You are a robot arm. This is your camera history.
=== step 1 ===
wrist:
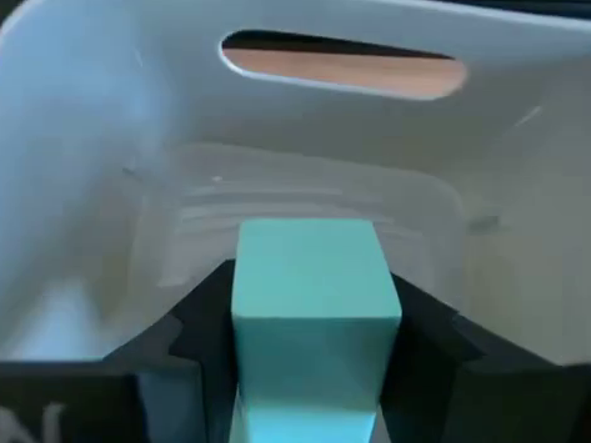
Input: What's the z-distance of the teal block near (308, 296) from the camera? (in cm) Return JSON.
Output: {"answer_cm": 7.9}
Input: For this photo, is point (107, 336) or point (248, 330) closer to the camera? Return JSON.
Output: {"answer": "point (248, 330)"}
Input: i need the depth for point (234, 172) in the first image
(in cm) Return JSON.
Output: {"answer_cm": 15.3}
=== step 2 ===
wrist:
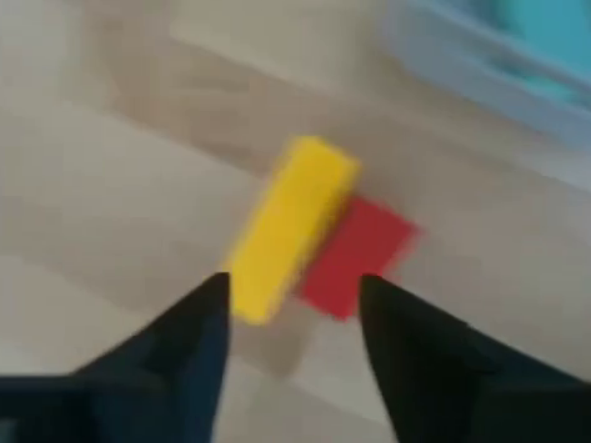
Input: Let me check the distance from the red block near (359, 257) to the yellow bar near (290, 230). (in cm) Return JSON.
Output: {"answer_cm": 3.1}
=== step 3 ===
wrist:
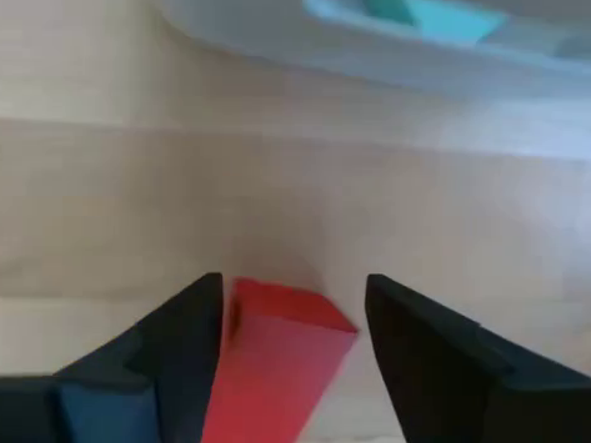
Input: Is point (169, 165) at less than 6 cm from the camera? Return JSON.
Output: {"answer": false}
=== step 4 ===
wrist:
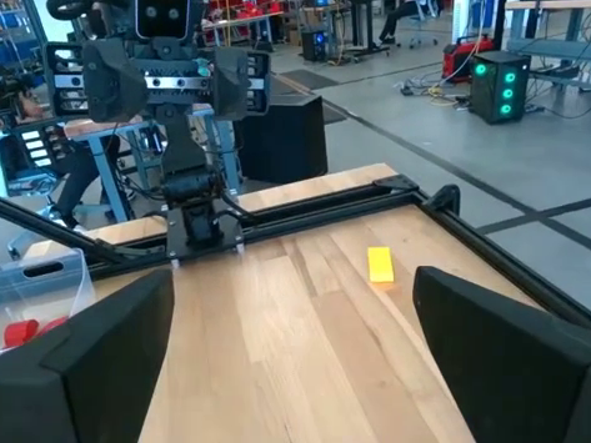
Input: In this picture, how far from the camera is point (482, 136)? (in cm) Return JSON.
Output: {"answer_cm": 325.1}
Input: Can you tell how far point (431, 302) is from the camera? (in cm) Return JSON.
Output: {"answer_cm": 10.1}
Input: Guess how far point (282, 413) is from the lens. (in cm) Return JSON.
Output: {"answer_cm": 39.4}
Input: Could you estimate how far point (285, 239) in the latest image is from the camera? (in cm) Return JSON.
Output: {"answer_cm": 66.6}
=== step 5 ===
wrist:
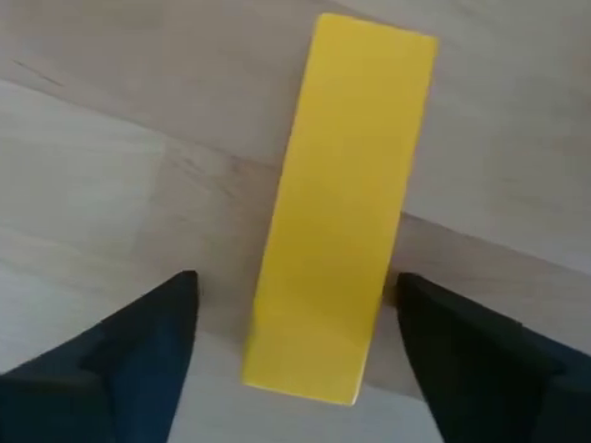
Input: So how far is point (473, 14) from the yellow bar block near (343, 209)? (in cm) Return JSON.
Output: {"answer_cm": 6.7}
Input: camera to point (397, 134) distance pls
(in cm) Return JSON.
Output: {"answer_cm": 8.8}
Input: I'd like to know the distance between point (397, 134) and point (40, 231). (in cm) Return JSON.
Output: {"answer_cm": 9.3}
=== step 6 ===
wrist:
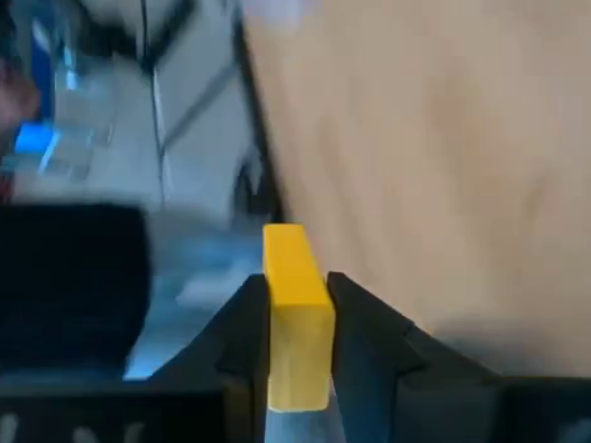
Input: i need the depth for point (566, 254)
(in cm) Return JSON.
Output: {"answer_cm": 26.0}
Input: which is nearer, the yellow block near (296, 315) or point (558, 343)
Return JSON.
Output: {"answer": "yellow block near (296, 315)"}
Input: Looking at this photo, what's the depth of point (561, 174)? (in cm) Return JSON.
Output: {"answer_cm": 27.3}
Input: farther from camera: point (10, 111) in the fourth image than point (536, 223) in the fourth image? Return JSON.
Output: {"answer": false}
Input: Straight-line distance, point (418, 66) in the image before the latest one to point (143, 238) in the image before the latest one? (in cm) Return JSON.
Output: {"answer_cm": 7.8}
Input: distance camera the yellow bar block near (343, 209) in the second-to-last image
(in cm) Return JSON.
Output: {"answer_cm": 8.8}
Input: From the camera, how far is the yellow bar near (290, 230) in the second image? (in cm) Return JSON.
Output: {"answer_cm": 14.7}
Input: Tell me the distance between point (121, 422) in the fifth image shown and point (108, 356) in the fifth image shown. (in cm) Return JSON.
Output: {"answer_cm": 1.0}
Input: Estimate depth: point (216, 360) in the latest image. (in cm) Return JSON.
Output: {"answer_cm": 6.0}
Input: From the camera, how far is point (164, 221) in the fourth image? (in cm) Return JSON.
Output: {"answer_cm": 75.7}
